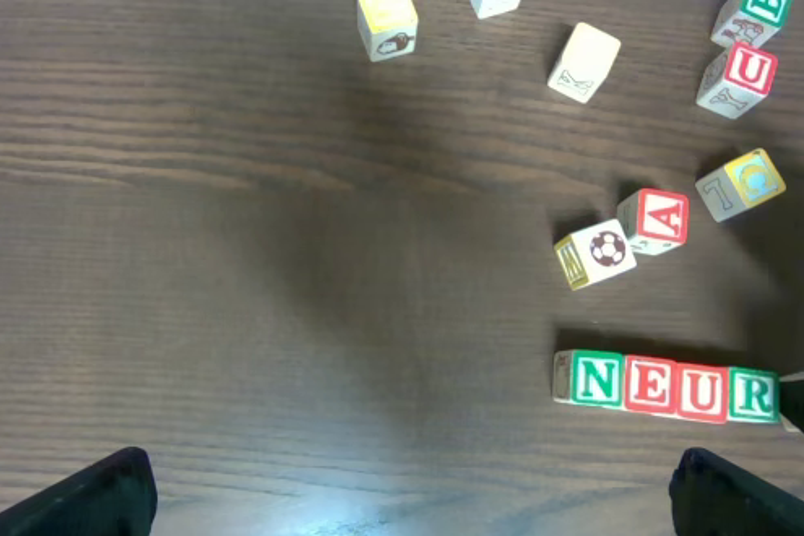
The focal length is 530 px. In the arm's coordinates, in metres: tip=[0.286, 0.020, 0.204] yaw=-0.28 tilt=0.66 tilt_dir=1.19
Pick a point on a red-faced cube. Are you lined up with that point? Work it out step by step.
Red-faced cube: pixel (655, 210)
Going straight down, the gripper lands at: (374, 423)
Error right in the image ~ 0.159 m
Error up in the image ~ 0.123 m
Image right, in the arm's axes = (cos(yaw), sin(yaw)) = (cos(-0.28), sin(-0.28)) = (0.961, -0.276)
Image up, in the arm's axes = (-sin(yaw), cos(yaw)) = (0.276, 0.961)
Move = error right * image right + error up * image up = 0.159 * (0.961, -0.276) + 0.123 * (0.276, 0.961) = (0.187, 0.074) m
Goal = tip + move = (0.286, 0.020) + (0.187, 0.074) = (0.473, 0.094) m
Length of the move = sqrt(0.187**2 + 0.074**2) = 0.201 m
Lined up (within 0.02 m)? 0.201 >= 0.02, so no
